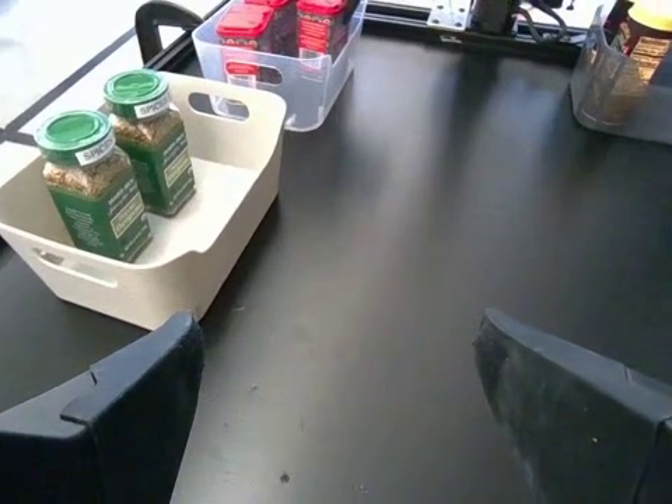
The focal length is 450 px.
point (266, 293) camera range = 13 in
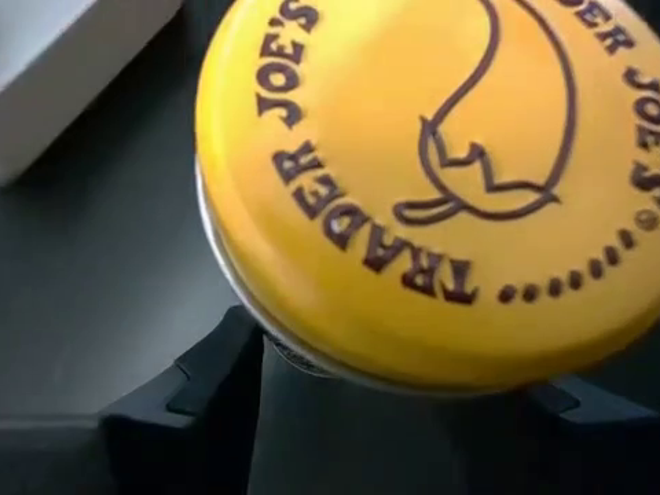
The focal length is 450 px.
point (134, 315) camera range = 9 in
